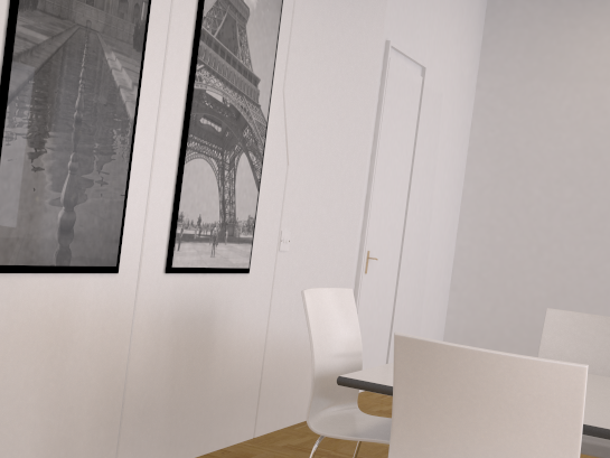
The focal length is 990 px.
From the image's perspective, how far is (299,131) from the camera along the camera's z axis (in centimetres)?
529

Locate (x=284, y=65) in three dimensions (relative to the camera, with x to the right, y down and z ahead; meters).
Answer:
(-0.10, -0.83, 5.03)

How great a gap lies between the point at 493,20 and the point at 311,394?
248 inches

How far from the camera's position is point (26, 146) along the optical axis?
10.8 feet

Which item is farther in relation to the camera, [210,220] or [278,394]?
[278,394]

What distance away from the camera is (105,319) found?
385 centimetres

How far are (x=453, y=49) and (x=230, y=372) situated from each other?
432cm

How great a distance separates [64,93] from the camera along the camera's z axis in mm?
3436

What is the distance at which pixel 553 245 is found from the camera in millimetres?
8681

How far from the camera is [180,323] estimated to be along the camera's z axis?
439cm

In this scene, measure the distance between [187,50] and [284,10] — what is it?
0.94 meters

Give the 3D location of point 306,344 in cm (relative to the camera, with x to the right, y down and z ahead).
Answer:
(1, 66, 572)

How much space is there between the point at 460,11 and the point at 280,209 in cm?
382

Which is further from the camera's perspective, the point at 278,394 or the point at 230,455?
the point at 278,394

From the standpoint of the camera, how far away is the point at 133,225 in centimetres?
396

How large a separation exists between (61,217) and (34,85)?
49 cm

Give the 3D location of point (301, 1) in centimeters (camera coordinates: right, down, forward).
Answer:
(-2, -117, 513)

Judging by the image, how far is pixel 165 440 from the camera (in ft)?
14.4

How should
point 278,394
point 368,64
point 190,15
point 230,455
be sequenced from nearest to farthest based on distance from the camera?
1. point 190,15
2. point 230,455
3. point 278,394
4. point 368,64

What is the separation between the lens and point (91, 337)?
3.78m

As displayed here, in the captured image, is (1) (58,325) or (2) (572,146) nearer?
(1) (58,325)

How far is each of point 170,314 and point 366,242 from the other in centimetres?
275

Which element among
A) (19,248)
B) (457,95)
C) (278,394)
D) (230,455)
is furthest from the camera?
(457,95)
